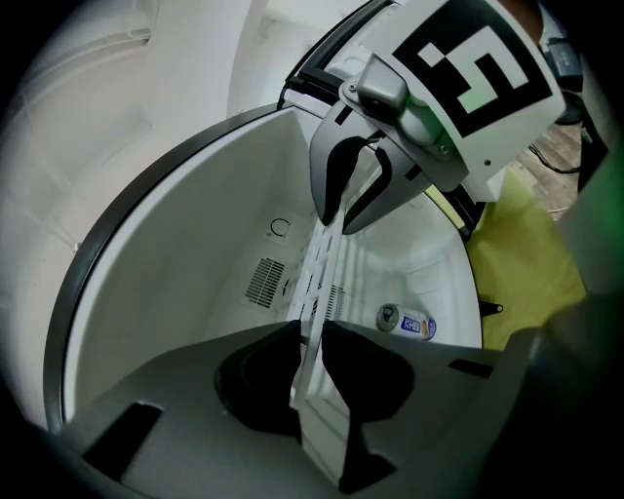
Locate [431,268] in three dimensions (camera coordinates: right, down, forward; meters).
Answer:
(0.275, 0.045, 0.287)

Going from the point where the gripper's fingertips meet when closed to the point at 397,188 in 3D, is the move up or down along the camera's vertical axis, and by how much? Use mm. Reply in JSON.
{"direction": "up", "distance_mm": 100}

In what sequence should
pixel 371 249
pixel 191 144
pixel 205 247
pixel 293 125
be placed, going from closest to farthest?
1. pixel 191 144
2. pixel 205 247
3. pixel 293 125
4. pixel 371 249

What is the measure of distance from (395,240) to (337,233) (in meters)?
0.257

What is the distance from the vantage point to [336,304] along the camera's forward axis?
0.955 ft

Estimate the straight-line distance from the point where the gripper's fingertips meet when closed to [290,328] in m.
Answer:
0.030

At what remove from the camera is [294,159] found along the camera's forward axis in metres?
0.227

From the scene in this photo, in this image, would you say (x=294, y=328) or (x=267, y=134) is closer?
(x=294, y=328)

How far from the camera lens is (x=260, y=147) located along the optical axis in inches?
5.44

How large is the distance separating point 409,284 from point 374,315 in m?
0.119

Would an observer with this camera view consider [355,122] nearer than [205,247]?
Yes

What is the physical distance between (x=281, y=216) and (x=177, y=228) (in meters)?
0.239

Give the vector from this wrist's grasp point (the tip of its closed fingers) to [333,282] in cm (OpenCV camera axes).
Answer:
(3.7, 1.8, 20.0)

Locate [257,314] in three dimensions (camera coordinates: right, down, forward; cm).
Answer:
(-9.3, 11.1, 22.9)

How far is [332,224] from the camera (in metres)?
0.139

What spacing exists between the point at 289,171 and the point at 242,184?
0.132 m

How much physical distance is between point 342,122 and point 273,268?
246mm

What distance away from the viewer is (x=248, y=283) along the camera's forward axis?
24.2 cm

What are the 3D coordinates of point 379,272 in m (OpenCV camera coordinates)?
(0.179, 0.063, 0.372)

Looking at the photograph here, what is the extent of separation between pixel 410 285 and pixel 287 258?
1.004 ft

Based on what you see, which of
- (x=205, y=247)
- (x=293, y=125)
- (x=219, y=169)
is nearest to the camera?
(x=219, y=169)

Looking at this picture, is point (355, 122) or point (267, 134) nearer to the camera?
point (355, 122)

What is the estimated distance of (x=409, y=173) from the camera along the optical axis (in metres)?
0.088

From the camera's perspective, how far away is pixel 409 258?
0.341 metres

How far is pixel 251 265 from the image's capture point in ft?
0.843

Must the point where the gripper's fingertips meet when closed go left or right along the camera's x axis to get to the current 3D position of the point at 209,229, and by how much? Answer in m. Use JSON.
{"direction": "left", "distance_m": 0.104}

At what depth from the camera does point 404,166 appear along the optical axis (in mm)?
87
